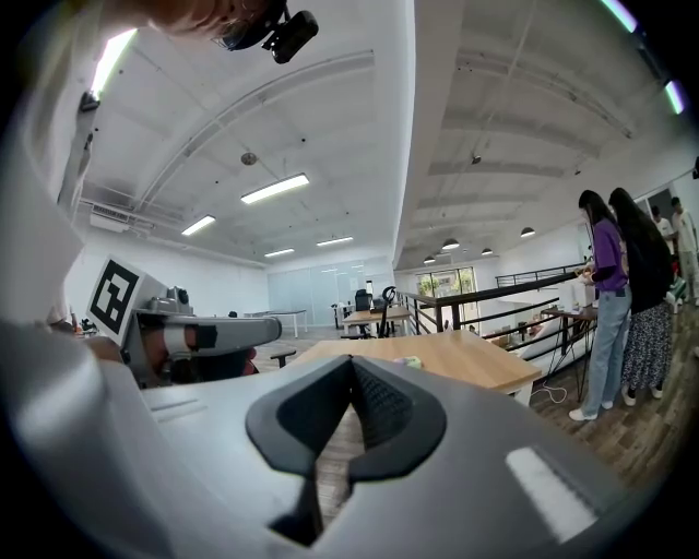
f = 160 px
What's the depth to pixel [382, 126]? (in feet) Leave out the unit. 6.9
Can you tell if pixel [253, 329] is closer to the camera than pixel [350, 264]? Yes
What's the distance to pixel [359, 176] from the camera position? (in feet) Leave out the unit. 10.9
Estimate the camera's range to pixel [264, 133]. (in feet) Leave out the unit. 6.3
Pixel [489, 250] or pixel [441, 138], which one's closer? pixel [441, 138]
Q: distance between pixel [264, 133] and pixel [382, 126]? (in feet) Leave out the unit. 6.1
